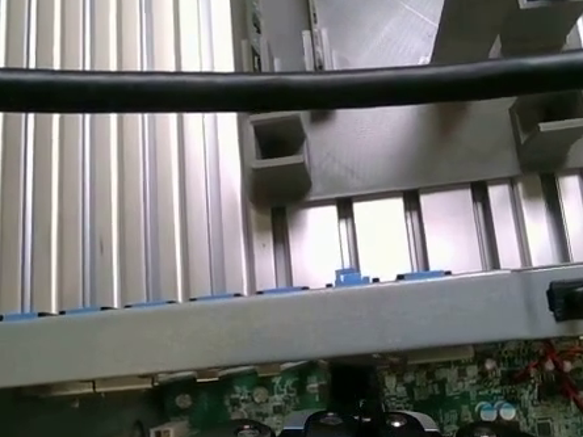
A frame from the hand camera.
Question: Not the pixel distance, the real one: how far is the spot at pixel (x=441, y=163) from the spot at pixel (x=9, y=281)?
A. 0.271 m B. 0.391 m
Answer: A

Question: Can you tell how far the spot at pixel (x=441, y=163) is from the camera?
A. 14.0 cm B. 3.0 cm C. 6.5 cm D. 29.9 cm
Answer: D

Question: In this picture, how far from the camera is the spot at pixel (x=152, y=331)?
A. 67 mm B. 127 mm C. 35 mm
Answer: B

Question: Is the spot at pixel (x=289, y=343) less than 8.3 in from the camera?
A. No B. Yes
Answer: B

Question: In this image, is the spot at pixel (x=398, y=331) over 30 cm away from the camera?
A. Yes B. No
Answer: B

